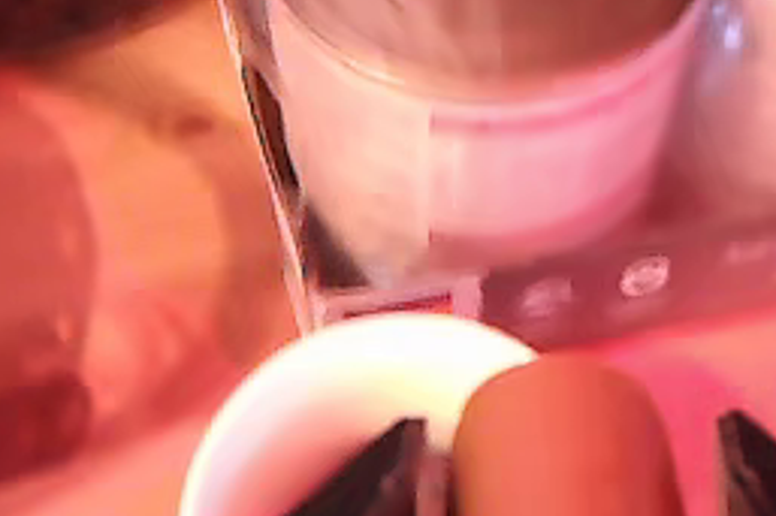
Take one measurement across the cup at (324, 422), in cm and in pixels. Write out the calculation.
Actual size ≈ 7.0 cm
Edges: (183, 500), (495, 329)
Apparent size = sqrt((495 - 183)^2 + (500 - 329)^2) = 356 px
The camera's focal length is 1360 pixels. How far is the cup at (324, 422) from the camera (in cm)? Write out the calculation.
Distance = focal length * actual size / apparent size = 1360 * 7.0 / 356 = 26.7 cm
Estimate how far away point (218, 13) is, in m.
0.433
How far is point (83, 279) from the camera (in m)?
0.372
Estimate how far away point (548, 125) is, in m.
0.282
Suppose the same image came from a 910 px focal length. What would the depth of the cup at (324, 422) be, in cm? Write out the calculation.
Distance = focal length * actual size / apparent size = 910 * 7.0 / 356 = 17.9 cm
